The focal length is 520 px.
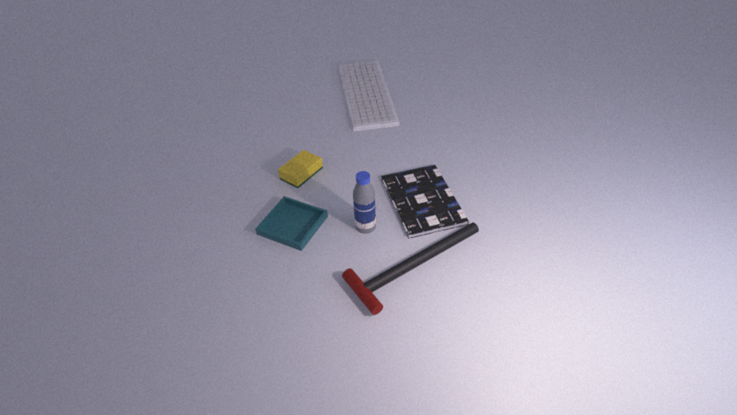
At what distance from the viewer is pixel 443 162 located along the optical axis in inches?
52.39

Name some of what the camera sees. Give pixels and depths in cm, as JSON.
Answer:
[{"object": "keyboard", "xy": [368, 96], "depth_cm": 154.1}, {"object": "book", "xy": [424, 201], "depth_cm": 121.3}, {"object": "tray", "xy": [292, 223], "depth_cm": 118.7}, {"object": "hammer", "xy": [402, 268], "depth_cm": 105.5}]

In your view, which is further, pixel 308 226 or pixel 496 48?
pixel 496 48

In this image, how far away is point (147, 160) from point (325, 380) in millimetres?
816

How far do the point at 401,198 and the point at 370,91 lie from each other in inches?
18.59

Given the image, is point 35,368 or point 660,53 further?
point 660,53

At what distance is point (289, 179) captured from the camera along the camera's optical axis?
50.17 inches

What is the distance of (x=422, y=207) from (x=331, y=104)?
1.685 feet

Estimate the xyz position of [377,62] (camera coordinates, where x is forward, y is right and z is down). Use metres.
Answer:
(1.685, 0.031, -0.470)

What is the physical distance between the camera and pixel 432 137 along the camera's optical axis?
141.0cm

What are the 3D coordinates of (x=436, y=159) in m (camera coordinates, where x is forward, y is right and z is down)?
(1.341, 0.176, -0.125)

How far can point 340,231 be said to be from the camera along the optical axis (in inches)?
45.95

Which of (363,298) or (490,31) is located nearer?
(363,298)

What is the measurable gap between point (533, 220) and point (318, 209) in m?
0.49

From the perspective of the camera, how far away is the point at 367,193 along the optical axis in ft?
3.55

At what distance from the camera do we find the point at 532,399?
0.87 m

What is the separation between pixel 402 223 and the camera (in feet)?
3.85

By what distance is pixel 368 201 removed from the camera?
3.587ft
